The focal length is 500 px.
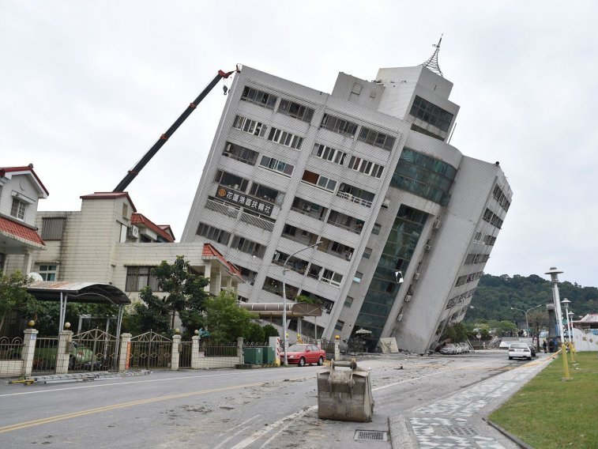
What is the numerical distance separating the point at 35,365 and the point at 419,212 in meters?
48.5

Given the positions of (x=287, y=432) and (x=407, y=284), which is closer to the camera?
(x=287, y=432)

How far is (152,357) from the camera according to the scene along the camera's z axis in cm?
2519

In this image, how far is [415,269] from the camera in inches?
2477

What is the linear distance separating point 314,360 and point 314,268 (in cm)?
2120

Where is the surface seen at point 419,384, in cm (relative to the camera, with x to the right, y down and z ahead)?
(442, 585, 1833)

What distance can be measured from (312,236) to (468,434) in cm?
4690

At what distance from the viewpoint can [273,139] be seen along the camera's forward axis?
55.6 meters

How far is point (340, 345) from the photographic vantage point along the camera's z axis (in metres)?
52.4

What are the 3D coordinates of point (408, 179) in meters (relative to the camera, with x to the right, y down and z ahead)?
(12.69, -5.20, 58.35)

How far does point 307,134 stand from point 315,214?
8800mm

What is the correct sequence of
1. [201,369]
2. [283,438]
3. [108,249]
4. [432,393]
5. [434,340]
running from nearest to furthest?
[283,438]
[432,393]
[201,369]
[108,249]
[434,340]

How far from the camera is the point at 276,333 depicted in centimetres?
4064

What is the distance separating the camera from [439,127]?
6605 cm

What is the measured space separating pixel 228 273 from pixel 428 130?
35.9 meters

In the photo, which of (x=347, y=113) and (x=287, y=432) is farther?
(x=347, y=113)

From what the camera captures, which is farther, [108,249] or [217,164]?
[217,164]

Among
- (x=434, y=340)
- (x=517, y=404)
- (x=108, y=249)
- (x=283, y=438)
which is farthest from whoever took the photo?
(x=434, y=340)

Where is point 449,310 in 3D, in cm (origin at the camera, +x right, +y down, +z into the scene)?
(2142, 1216, 7110)

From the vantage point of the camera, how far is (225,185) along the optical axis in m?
56.1

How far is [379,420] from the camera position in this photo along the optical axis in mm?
10254

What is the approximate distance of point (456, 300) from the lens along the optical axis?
241ft

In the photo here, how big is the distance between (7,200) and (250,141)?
103ft
